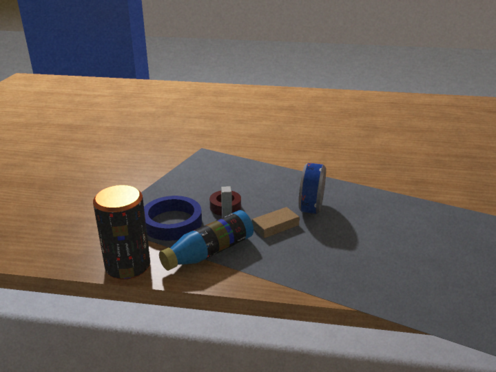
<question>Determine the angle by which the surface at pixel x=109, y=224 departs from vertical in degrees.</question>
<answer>0°</answer>
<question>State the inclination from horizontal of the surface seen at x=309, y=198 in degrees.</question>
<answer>85°</answer>
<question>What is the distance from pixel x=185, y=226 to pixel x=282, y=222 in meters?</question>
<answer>0.16 m</answer>
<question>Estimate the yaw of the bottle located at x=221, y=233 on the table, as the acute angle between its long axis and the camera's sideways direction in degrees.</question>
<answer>40°</answer>
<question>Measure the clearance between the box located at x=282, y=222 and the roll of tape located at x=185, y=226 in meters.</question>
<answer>0.08 m</answer>
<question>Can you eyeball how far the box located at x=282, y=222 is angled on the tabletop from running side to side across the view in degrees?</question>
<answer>32°</answer>
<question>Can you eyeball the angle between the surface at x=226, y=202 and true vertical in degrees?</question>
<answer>0°</answer>
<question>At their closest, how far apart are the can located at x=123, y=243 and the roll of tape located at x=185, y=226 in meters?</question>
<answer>0.04 m</answer>
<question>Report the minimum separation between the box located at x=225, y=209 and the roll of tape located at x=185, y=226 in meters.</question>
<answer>0.03 m</answer>
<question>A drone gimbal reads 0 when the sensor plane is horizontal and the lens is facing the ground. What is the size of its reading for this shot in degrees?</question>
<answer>60°</answer>
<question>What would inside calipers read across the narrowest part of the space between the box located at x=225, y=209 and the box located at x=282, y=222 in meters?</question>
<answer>0.04 m</answer>
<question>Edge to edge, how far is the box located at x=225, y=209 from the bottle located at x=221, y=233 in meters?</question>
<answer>0.02 m</answer>
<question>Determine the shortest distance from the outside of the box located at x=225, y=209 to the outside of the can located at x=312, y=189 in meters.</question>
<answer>0.11 m</answer>
